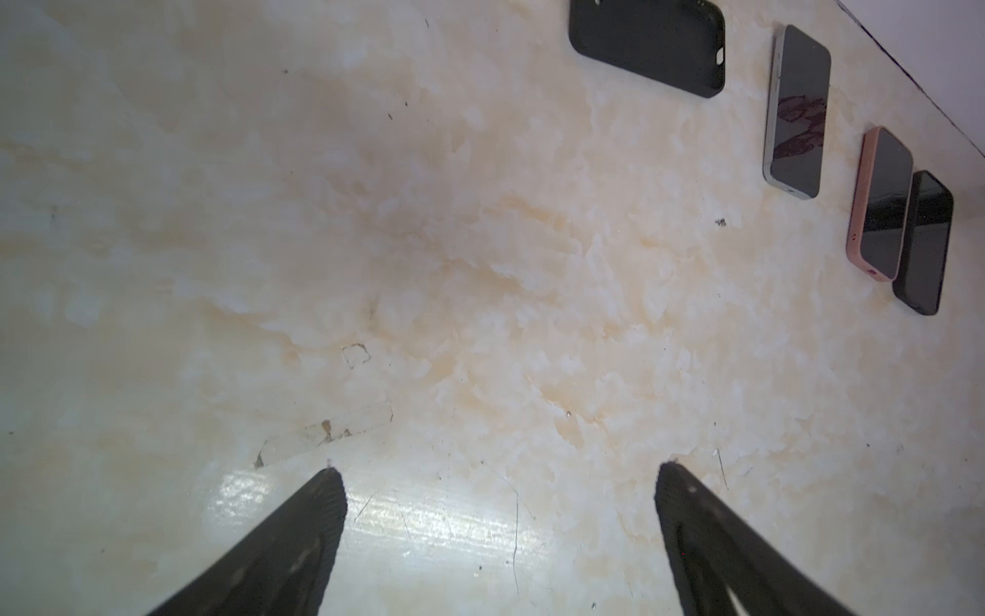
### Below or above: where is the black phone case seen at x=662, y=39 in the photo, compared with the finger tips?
Above

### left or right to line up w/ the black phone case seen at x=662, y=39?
Right

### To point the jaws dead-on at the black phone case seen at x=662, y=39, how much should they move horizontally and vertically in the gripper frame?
13.7 cm to the right, then 13.5 cm up

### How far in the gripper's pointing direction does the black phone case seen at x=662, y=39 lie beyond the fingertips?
27.3 cm

